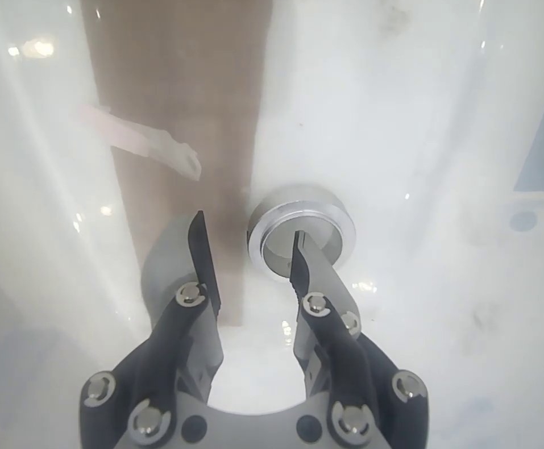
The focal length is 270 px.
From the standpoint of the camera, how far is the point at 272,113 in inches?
4.25

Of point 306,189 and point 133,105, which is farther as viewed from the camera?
point 306,189

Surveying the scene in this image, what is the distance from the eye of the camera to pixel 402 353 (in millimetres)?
208

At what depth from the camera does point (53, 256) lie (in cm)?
14.4

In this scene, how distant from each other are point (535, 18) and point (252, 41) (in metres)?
0.100

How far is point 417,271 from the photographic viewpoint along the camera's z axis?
160 mm

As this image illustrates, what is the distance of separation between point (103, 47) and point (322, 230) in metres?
0.114

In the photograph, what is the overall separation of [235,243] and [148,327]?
3.92 inches

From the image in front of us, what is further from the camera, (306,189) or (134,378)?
(306,189)

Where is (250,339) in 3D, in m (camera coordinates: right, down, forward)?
(-0.016, 0.083, 0.192)

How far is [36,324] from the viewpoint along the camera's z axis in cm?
17.6

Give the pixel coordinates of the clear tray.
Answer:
(416, 110)

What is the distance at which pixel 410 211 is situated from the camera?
0.447ft

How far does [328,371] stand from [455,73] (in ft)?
0.372

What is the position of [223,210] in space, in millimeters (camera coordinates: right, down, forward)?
(-23, -7, 131)

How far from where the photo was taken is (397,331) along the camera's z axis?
0.193m

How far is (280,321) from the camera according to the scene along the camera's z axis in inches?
7.15

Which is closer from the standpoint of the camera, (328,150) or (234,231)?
(328,150)
